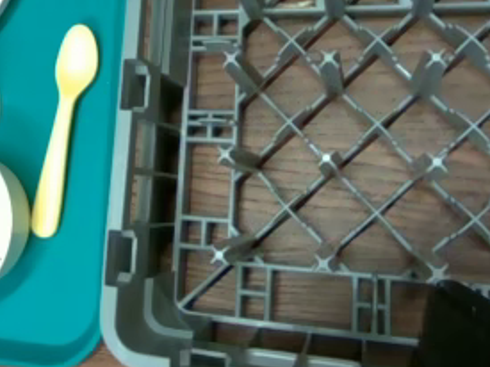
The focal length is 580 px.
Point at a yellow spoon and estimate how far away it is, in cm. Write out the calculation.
Location: (77, 65)
Edges: (43, 235), (85, 25)
Size in the image = √((85 − 43)² + (235 − 25)²) = 214 px
Real size ≈ 15.9 cm
Depth = focal length × real size ÷ size in the image = 580 × 15.9 ÷ 214 = 43.1 cm
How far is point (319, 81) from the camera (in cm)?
38.8
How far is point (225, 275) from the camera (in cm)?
37.9
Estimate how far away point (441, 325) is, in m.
0.089
